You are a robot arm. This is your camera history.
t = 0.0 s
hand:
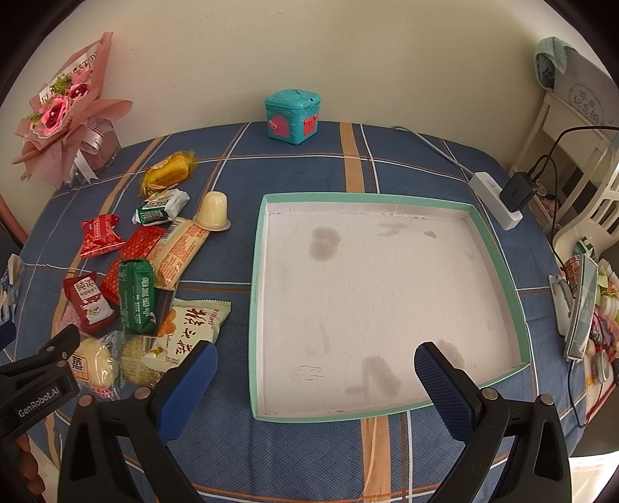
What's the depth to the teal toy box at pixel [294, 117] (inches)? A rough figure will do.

13 inches

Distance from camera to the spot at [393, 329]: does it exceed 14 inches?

no

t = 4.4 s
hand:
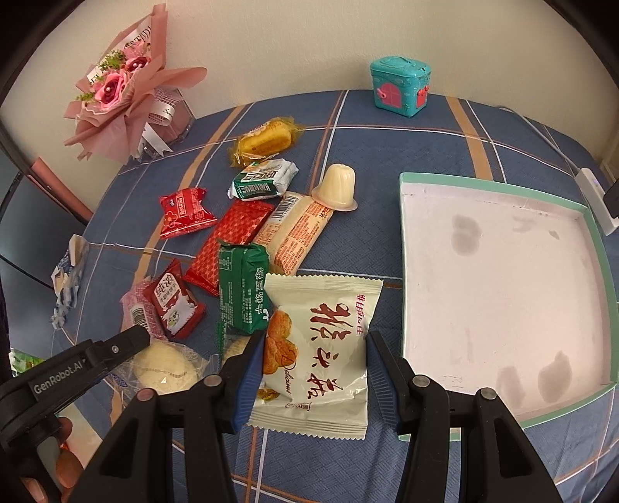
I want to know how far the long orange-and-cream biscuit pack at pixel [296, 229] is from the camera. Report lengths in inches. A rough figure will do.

8 inches

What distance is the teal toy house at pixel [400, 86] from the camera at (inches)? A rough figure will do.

10 inches

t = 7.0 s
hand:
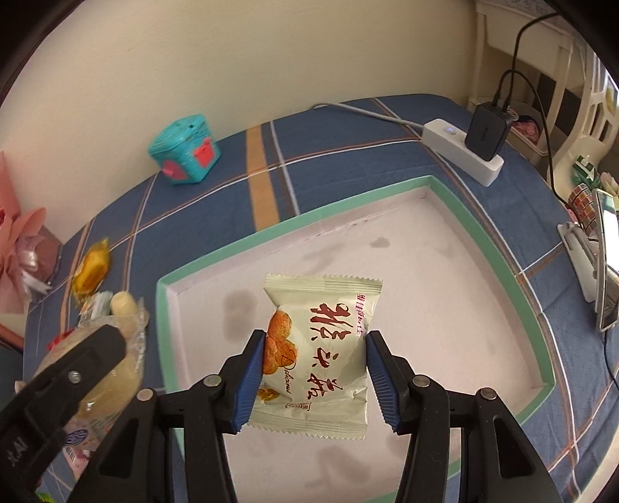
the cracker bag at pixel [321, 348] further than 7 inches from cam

no

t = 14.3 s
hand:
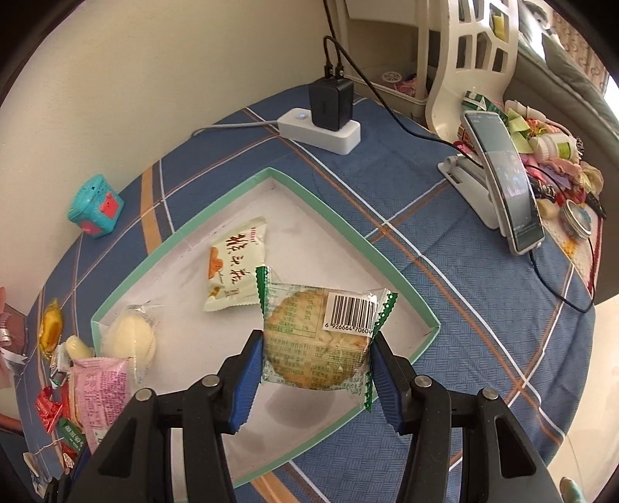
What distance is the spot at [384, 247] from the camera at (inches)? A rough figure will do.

9 inches

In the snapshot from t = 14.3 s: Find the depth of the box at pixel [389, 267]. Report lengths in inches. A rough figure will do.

7 inches

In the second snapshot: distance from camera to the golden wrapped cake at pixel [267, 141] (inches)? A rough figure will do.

11 inches

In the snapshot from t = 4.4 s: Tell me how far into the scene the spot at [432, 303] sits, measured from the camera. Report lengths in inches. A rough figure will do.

7 inches

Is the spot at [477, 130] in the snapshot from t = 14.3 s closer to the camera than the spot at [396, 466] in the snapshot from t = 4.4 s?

no

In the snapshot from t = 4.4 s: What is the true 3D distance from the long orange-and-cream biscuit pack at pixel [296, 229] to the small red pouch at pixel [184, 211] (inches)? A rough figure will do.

6 inches

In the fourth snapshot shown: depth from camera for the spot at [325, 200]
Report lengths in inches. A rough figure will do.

10 inches

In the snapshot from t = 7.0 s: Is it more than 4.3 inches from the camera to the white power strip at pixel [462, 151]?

yes

